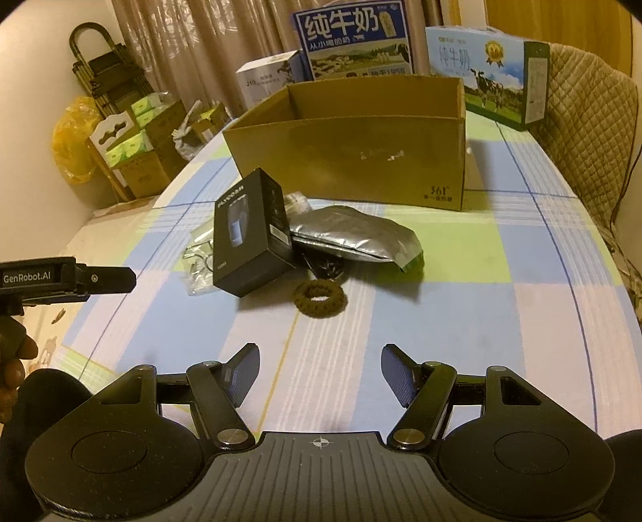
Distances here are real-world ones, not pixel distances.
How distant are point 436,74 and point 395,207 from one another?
48.1 cm

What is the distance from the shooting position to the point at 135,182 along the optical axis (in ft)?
3.97

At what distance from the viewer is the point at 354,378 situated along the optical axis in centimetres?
24.6

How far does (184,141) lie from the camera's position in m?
1.15

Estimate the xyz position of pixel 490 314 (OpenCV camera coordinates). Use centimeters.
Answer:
(16.1, 3.5, 25.3)

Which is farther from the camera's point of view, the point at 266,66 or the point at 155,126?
the point at 155,126

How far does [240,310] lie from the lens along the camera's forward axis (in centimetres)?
32.5

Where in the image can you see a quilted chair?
[590,133]

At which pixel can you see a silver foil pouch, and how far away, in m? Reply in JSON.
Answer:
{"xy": [357, 237], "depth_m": 0.287}

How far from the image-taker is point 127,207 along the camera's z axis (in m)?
1.28

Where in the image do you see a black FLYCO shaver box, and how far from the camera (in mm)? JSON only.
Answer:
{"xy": [250, 237], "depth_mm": 288}

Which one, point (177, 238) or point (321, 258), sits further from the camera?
point (177, 238)

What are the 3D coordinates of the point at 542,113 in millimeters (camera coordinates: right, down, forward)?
(488, -363, 454)

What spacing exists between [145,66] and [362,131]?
2.09 metres

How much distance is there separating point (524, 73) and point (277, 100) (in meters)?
0.48

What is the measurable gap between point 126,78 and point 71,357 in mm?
1998

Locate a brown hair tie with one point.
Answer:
(319, 299)

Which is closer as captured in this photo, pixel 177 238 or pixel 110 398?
pixel 110 398

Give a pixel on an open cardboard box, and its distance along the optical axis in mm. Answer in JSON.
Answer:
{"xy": [353, 153], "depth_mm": 348}

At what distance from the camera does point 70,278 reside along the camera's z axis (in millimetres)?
135

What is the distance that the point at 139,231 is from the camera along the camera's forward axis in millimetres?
518

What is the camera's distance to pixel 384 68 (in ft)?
1.64
